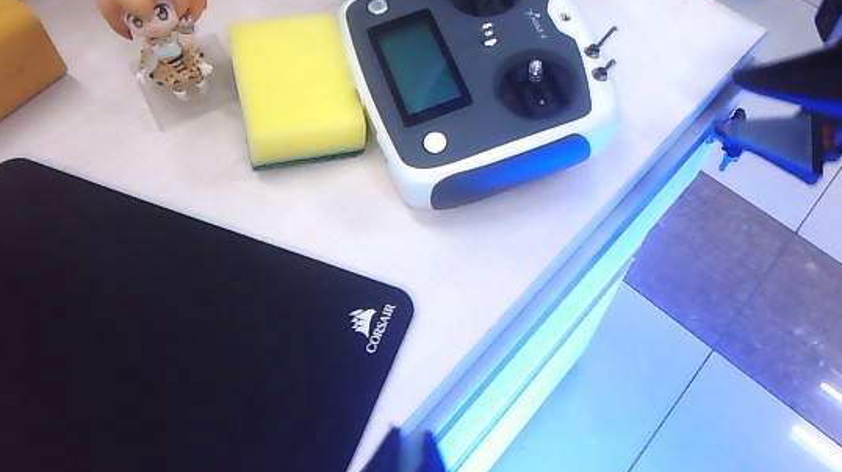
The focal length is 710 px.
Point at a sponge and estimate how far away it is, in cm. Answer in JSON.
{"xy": [298, 92], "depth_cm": 44.3}
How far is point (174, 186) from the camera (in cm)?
43.8
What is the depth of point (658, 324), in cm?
123.0
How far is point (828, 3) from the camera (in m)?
0.519
